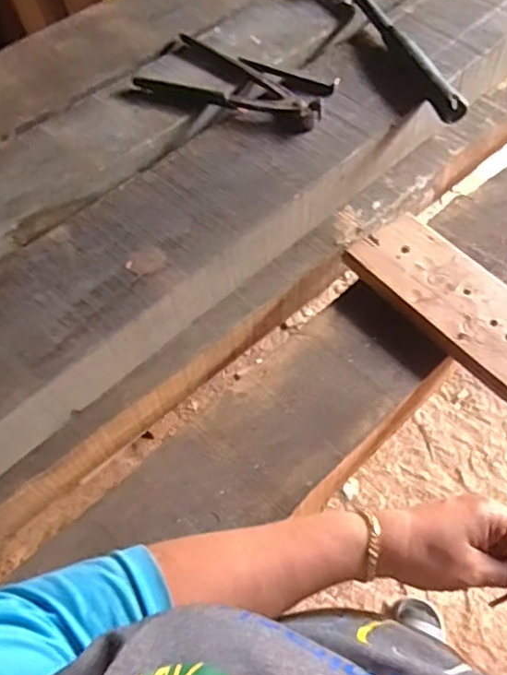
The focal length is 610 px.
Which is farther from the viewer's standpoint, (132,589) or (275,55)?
(275,55)

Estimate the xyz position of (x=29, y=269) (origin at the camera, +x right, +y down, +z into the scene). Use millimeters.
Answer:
(-210, -63, 585)

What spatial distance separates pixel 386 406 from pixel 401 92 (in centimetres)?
36.9

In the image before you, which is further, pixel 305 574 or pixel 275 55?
pixel 275 55

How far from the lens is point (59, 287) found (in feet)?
1.899

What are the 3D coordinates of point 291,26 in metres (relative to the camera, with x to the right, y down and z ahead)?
(0.049, -0.392, 0.785)

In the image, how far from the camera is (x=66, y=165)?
663 mm

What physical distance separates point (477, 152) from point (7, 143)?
586mm

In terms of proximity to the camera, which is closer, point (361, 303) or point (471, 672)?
point (471, 672)

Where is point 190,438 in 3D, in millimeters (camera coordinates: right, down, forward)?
(-60, 97, 580)

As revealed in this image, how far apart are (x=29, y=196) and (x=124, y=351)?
0.621 ft

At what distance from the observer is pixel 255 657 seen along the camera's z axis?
0.251 metres

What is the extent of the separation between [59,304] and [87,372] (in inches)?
2.67

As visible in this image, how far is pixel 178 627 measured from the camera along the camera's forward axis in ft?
0.869

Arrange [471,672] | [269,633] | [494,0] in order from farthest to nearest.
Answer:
[494,0] → [471,672] → [269,633]

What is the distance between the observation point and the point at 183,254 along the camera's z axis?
23.65 inches

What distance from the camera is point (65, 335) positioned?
0.556 metres

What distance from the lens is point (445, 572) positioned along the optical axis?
377 mm

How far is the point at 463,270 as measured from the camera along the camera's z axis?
2.113 feet

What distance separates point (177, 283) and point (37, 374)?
0.493 feet

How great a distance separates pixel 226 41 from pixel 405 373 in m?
0.466

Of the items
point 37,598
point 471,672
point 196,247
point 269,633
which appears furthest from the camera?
point 196,247

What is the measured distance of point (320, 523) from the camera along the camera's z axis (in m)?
0.396
